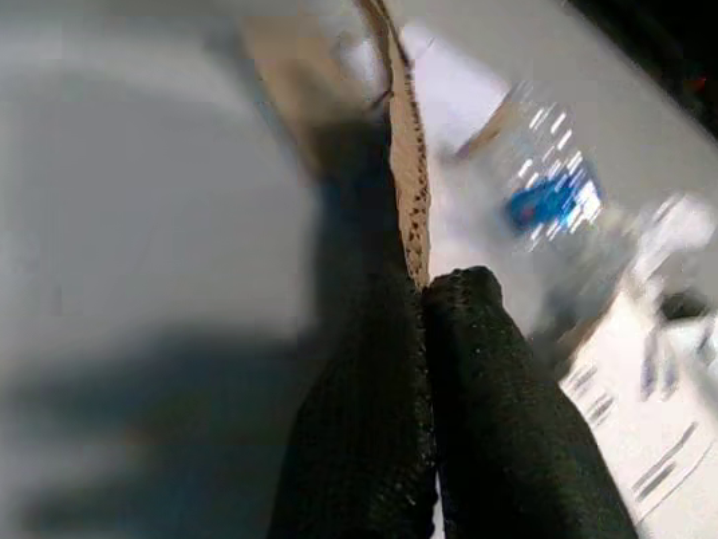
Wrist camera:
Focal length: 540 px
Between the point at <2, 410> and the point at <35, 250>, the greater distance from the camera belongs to the point at <35, 250>.
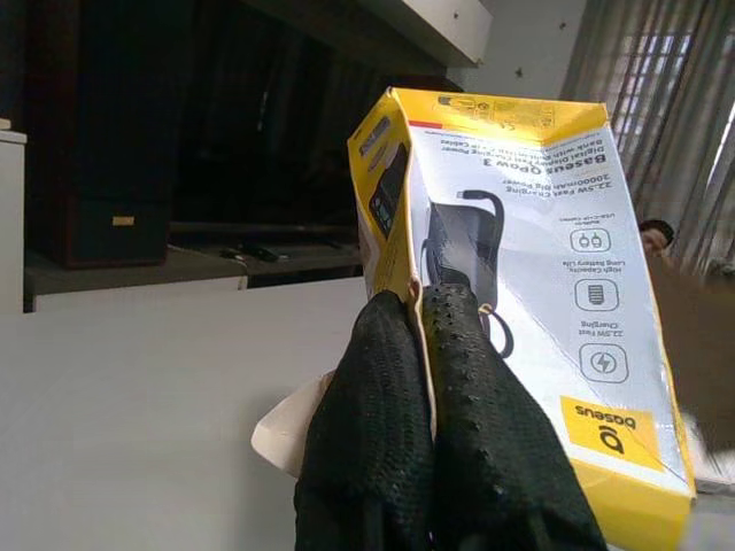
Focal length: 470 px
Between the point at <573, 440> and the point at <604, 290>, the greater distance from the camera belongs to the point at <604, 290>.
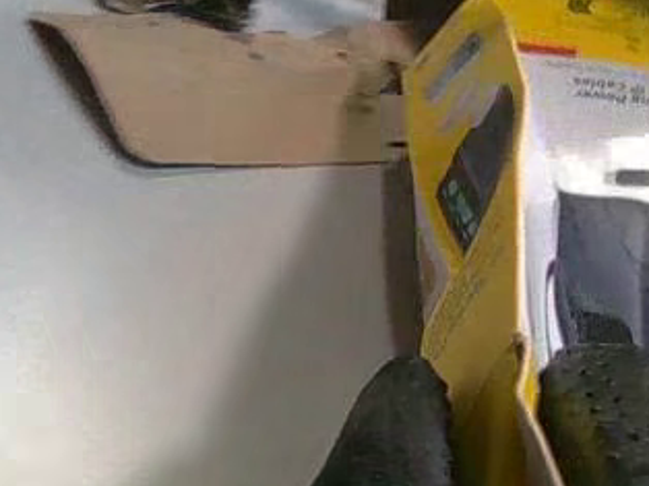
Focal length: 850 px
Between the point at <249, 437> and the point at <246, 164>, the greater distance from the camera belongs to the point at <246, 164>.
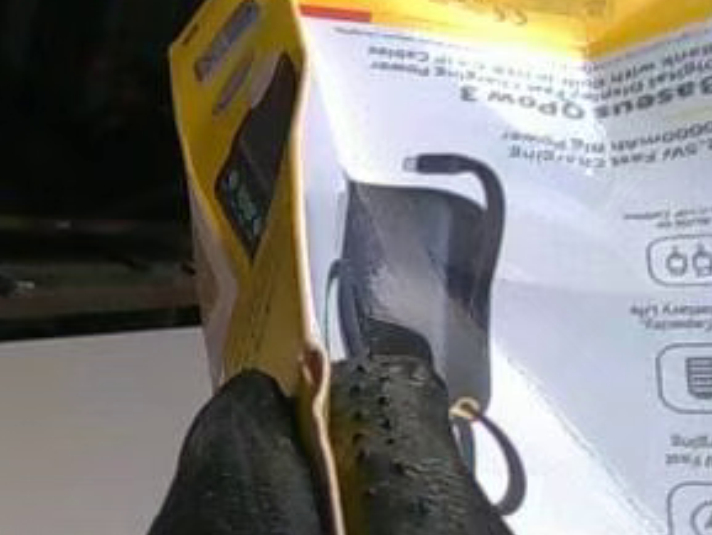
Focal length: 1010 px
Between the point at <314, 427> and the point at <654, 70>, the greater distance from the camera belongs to the point at <654, 70>.
